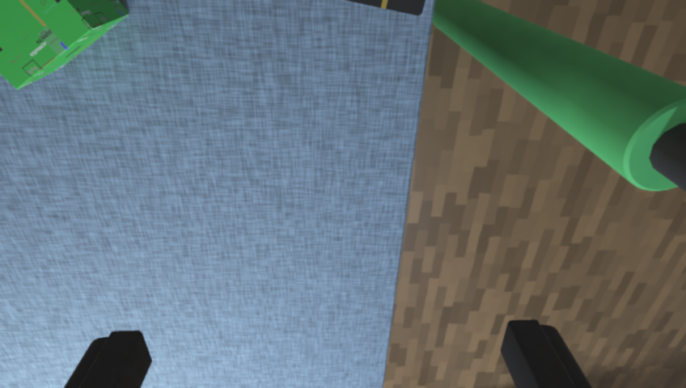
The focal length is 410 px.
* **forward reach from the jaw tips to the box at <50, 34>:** 8 in
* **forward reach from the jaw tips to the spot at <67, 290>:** 10 in
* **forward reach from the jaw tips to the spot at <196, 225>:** 10 in
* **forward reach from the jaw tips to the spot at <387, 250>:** 10 in
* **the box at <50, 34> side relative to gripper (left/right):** left
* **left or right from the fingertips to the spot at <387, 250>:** right
